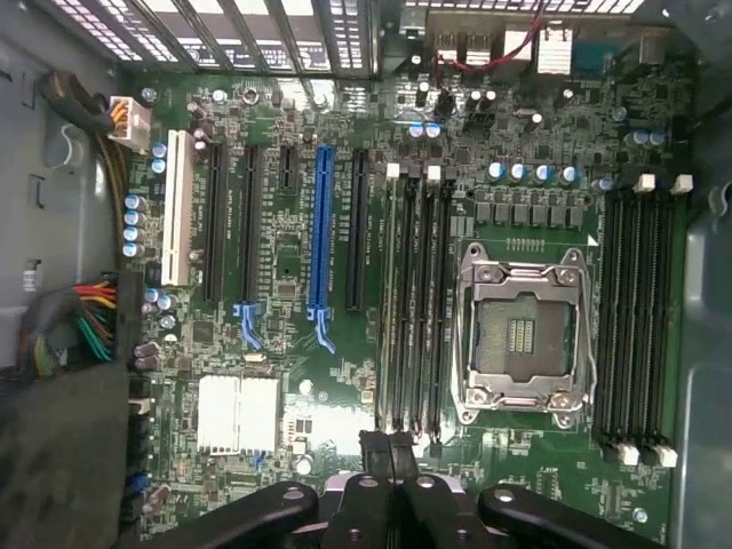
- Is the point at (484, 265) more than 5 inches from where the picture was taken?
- Yes.
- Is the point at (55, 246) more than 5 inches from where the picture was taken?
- Yes.
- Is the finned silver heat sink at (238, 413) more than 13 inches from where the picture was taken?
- No.
